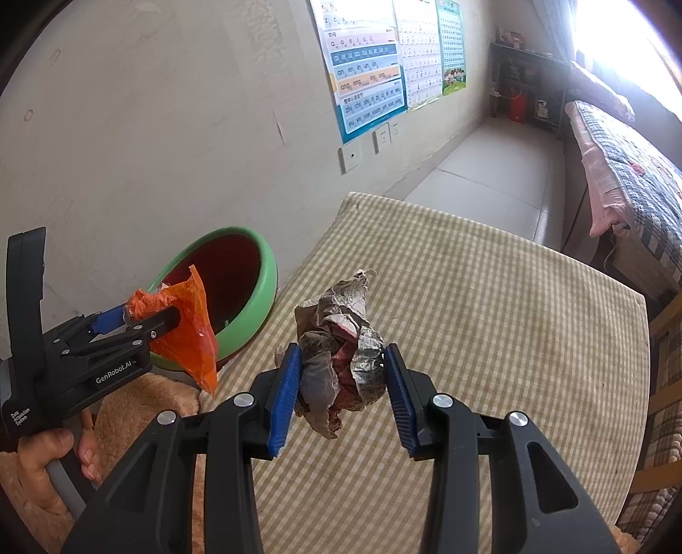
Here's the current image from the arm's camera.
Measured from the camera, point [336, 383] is 4.2 inches away.
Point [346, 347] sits 4.5 inches from the camera.
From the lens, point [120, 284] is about 15.4 inches away.
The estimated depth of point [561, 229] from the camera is 33.3 inches.
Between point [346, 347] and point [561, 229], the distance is 49.8 inches.
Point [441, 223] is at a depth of 13.9 inches.
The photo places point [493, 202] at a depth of 39.8 inches.
